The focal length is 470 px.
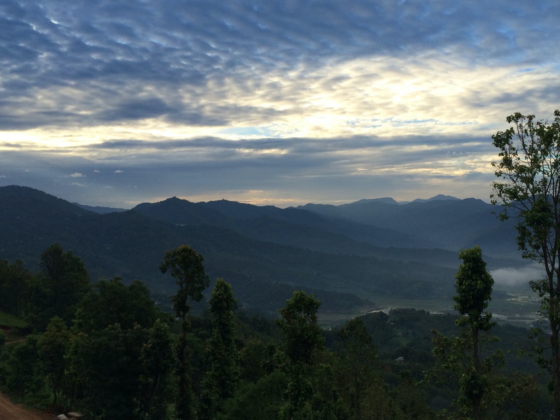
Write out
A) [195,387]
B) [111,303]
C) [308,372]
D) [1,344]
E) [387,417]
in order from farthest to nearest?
[1,344]
[195,387]
[111,303]
[387,417]
[308,372]

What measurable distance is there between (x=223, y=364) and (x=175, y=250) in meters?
6.49

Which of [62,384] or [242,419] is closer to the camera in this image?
[242,419]

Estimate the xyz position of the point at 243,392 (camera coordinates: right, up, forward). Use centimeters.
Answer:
(-189, -958, 2475)

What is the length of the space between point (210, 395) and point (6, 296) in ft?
220

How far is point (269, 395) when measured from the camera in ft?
86.2

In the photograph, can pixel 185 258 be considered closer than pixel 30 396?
Yes

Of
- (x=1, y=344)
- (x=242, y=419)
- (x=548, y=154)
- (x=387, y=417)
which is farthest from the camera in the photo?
(x=1, y=344)

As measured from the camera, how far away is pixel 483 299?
15869mm

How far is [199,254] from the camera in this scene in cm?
2409

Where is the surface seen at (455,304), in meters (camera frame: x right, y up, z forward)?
(6.25, -3.34, 16.40)

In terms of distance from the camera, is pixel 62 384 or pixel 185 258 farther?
pixel 62 384

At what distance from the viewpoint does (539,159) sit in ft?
48.8

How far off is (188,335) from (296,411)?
13.6 metres

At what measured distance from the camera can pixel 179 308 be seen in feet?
80.0

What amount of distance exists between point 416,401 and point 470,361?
1852 cm

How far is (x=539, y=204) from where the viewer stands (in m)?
14.7

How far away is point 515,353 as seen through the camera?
50.1 feet

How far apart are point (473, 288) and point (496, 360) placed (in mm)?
2336

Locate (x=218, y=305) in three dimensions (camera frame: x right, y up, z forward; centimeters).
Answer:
(-315, -492, 2423)

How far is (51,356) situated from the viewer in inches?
1361

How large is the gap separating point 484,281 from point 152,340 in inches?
638

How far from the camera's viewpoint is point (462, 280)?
15.9 meters
